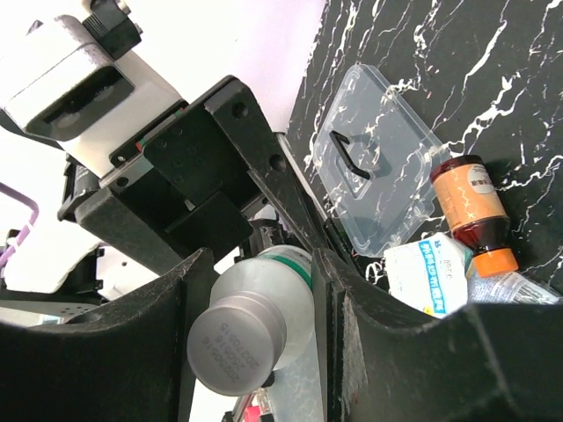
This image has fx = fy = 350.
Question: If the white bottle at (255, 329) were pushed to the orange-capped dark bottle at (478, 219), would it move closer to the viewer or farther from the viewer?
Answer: Farther

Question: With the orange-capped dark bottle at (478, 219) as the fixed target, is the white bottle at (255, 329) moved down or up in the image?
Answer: Up

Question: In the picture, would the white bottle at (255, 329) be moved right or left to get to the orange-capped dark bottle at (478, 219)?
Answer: Right

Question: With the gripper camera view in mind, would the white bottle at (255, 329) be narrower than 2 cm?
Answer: Nope

